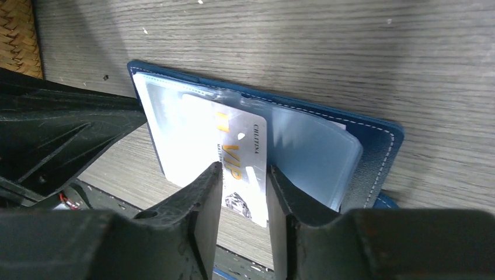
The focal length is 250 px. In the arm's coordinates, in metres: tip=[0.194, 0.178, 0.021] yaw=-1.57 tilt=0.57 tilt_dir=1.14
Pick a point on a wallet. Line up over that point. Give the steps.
Wallet: pixel (379, 133)
Where the gripper would land: (244, 168)
Gap right in the picture: about 0.061 m
Gap up in the picture: about 0.042 m
Picture right, in the arm's axes = (cos(yaw), sin(yaw)) = (cos(-1.57), sin(-1.57)) = (0.001, -1.000)
Picture up, in the arm's axes = (-sin(yaw), cos(yaw)) = (1.000, 0.001)
Move = gap right * picture right + gap up * picture up = 0.061 * (0.001, -1.000) + 0.042 * (1.000, 0.001) = (0.042, -0.061) m
Goal = tip + move = (0.194, 0.178) + (0.042, -0.061) = (0.236, 0.117) m
Distance to move = sqrt(0.042^2 + (-0.061)^2) = 0.074 m
Lined up before moving (within 0.02 m)? 0.074 >= 0.02, so no
